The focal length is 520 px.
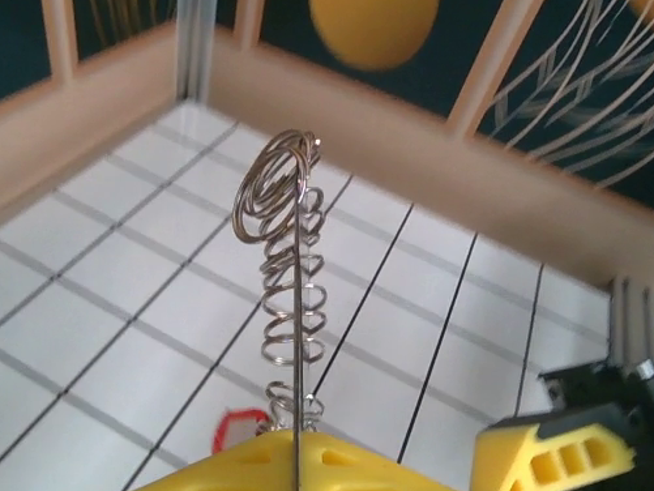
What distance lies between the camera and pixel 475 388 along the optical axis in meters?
0.57

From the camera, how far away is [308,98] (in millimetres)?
817

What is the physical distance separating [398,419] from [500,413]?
4.69 inches

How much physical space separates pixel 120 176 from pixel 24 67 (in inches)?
6.70

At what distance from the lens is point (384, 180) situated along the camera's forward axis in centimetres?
84.3

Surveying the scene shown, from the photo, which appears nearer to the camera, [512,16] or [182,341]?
[182,341]

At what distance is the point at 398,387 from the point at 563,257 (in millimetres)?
397

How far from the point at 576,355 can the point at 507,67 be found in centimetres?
37.3

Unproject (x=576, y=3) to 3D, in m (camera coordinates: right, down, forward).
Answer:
(0.284, -0.276, 0.620)

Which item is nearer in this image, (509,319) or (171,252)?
(171,252)

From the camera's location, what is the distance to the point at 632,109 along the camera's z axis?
657 mm

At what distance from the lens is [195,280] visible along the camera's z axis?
1.899ft

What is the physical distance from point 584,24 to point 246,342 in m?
0.53

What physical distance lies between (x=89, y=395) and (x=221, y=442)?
129 mm

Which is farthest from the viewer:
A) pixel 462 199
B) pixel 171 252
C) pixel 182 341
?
pixel 462 199

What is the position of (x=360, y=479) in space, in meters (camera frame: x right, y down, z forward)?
(0.005, 0.033, 0.072)

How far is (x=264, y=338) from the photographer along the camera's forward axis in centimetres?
54.4

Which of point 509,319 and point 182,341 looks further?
point 509,319

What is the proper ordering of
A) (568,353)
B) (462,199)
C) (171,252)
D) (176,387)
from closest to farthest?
(176,387), (171,252), (568,353), (462,199)

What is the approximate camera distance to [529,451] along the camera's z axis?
0.672 feet

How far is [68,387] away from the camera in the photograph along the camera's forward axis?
45.2 centimetres

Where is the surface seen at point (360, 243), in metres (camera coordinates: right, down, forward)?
(0.044, -0.002, 0.694)

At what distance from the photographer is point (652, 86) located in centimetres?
63.7
